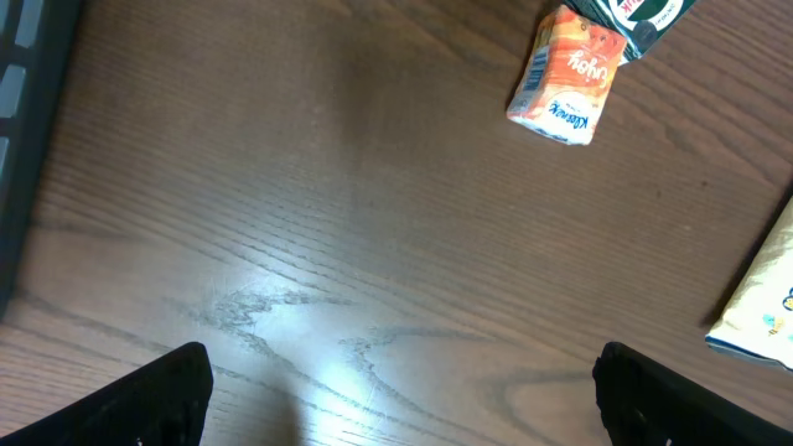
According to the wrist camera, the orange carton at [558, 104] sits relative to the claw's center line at 1.1 in up.
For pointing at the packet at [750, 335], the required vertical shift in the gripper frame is down.
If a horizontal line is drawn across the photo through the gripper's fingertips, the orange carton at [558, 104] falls above it.
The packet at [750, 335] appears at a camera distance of 12.9 in.
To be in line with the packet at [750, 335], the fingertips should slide 11.4 in right.
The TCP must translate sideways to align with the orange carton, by 3.9 in right.
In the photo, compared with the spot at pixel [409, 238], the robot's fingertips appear lower.
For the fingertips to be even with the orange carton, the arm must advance 7.4 in.
